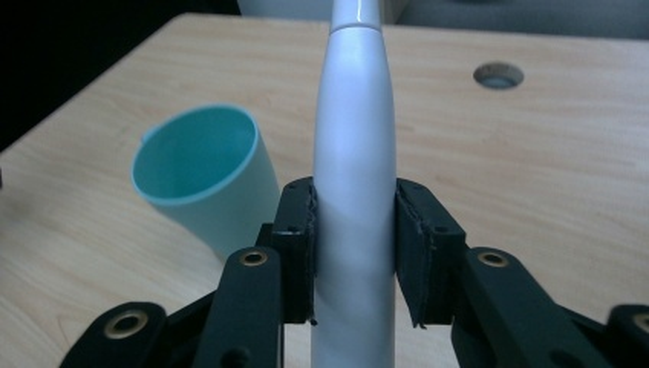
(1) the depth at the spot at pixel 479,256?
Solution: 6.9 cm
(2) Estimate the distance that separates the spot at pixel 26,247 and the spot at pixel 352,284.
Solution: 39.2 cm
(3) quick q: the spot at pixel 150,20 under 81 cm from the cam? Answer yes or no.
Solution: no
(4) I'd like to know which is nearer the camera: the spot at pixel 26,247 or the spot at pixel 274,37.
Solution: the spot at pixel 26,247
(5) Compare the spot at pixel 352,284 with the spot at pixel 279,177: which one is closer to the camera?
Solution: the spot at pixel 352,284
